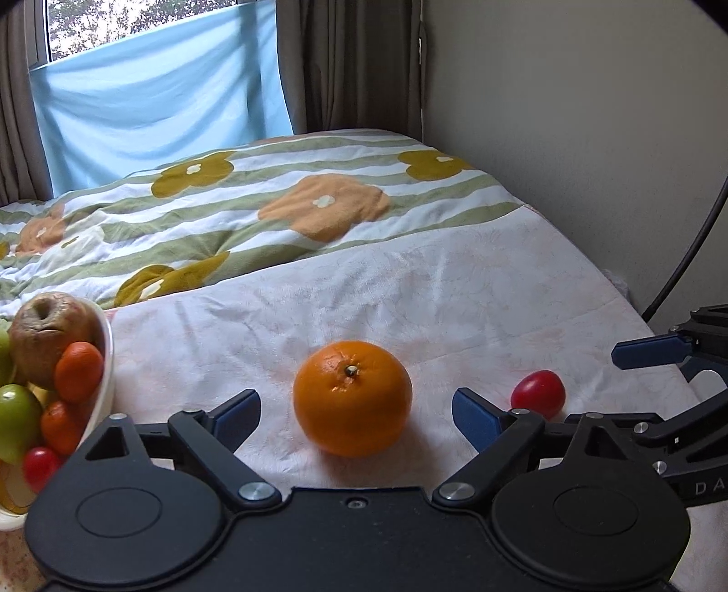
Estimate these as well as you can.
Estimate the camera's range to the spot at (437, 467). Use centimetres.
About 16.4cm

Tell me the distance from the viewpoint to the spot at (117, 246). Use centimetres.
About 65.4cm

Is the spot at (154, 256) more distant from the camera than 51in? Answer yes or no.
No

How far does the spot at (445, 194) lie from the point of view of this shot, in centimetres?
About 73.2cm

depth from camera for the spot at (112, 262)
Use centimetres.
About 61.5cm

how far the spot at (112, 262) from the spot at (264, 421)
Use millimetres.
About 687mm

